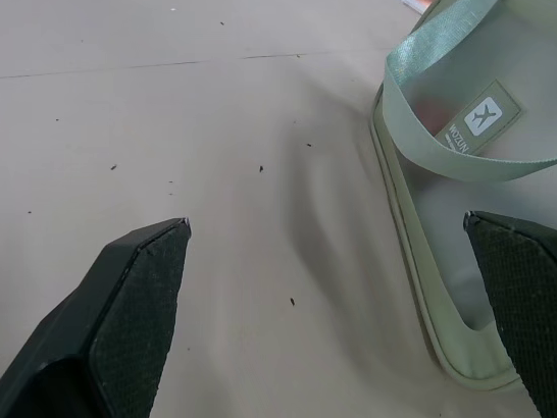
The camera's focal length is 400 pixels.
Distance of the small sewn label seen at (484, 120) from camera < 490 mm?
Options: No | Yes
Yes
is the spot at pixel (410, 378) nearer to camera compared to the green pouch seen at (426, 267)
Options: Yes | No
Yes
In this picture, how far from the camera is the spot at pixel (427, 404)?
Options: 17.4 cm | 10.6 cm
17.4 cm
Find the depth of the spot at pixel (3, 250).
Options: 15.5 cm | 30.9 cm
15.5 cm
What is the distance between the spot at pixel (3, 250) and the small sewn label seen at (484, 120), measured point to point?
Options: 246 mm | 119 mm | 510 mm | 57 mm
246 mm
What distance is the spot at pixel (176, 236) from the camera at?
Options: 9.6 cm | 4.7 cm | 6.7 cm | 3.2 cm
9.6 cm
